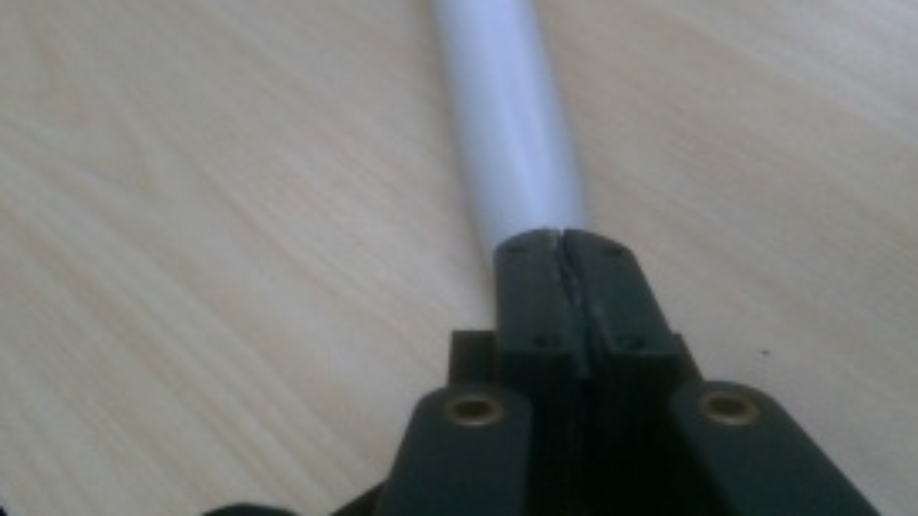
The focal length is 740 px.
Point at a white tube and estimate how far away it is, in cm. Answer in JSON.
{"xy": [518, 150], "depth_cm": 15.4}
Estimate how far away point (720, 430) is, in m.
0.07
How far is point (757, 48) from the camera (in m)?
0.20
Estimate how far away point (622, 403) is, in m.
0.07
